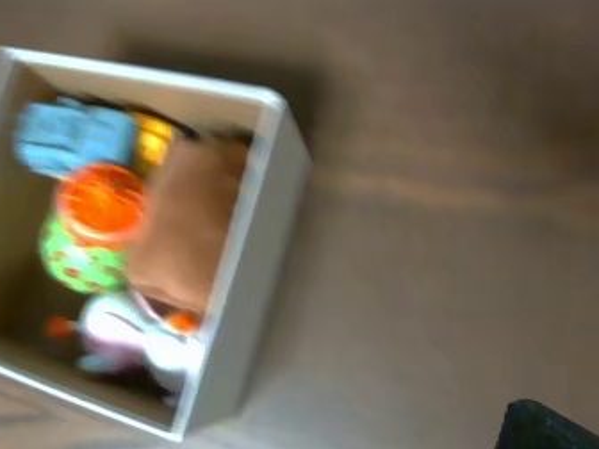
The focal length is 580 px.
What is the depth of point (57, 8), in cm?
49.2
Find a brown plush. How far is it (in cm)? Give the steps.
Pixel: (195, 187)
Edge pixels: (162, 299), (207, 140)
Size in pixels = sqrt((207 - 162)^2 + (299 - 140)^2) = 165 px
Physical size: about 9.7 cm
Depth = focal length * physical size / size in pixels = 580 * 9.7 / 165 = 34.1 cm
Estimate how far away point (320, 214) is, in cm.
39.1
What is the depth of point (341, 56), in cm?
41.1
